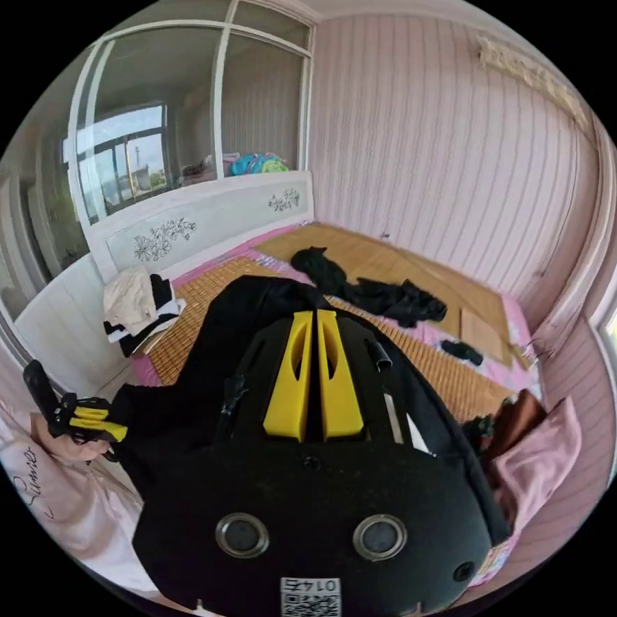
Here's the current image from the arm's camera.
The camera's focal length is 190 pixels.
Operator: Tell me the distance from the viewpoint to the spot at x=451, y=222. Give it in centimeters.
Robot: 131.7cm.
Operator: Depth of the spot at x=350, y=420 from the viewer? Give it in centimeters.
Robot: 6.0cm.
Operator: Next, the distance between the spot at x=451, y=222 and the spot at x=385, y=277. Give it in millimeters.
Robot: 870mm.
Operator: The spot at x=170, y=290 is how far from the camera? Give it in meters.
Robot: 0.729m.
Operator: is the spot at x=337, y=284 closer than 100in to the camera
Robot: Yes.
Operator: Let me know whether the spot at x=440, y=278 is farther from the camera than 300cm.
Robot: No.
